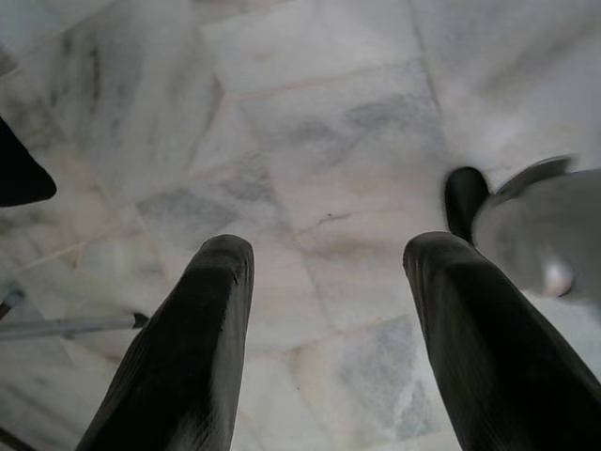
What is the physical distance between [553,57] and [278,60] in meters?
0.403

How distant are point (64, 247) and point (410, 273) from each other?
2.929ft

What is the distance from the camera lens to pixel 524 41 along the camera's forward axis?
54.0cm

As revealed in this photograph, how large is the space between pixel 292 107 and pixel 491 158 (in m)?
0.322

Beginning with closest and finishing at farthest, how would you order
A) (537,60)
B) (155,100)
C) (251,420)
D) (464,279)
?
(464,279)
(537,60)
(155,100)
(251,420)

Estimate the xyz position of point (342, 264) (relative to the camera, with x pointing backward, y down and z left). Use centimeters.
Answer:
(-66.8, 7.2, -6.5)

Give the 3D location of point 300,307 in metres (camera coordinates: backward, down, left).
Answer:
(-0.704, 0.156, 0.010)

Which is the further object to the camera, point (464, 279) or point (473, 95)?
point (473, 95)

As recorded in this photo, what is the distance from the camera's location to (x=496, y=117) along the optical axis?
1.867ft

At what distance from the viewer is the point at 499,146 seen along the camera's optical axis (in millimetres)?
577

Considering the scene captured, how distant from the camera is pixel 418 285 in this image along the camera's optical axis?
0.094 meters

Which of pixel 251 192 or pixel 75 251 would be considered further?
pixel 75 251

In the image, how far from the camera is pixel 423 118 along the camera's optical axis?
588mm

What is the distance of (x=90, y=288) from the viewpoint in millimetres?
816

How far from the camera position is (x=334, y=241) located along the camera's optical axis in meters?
0.661

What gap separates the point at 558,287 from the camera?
240 mm

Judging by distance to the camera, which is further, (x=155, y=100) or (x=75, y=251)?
(x=75, y=251)

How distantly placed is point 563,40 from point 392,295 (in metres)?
0.455

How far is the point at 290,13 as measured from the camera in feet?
1.928

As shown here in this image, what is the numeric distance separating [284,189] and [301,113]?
5.12 inches

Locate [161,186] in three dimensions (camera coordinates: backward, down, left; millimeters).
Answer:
(-709, -69, 270)

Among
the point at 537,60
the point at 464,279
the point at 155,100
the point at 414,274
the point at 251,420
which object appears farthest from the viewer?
the point at 251,420

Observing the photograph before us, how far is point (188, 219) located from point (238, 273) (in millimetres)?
668
